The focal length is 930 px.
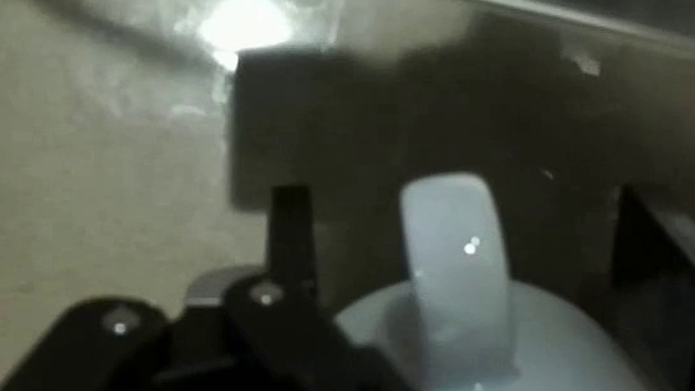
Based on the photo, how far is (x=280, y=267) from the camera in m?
0.135

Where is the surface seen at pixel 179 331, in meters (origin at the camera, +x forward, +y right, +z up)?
(0.125, -0.023, -0.018)

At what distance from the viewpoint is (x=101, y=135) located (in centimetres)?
18.7

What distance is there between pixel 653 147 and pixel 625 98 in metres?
0.012

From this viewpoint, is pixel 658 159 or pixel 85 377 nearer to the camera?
pixel 85 377

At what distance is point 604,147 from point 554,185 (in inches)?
0.47

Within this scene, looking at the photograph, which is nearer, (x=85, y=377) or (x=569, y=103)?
(x=85, y=377)

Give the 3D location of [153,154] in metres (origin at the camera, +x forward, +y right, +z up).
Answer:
(0.187, -0.040, 0.008)

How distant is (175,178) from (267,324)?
7.9cm

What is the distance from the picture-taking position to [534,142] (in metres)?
0.184

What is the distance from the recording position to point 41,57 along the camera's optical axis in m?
0.182

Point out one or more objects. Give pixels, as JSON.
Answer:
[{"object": "mug", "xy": [550, 359]}]

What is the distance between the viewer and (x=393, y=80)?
181mm

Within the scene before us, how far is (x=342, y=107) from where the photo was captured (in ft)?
0.600

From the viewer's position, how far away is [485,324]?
0.139m

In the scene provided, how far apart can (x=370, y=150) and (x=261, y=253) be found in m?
0.032

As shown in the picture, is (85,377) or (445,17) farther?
(445,17)

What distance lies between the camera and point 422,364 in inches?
5.45
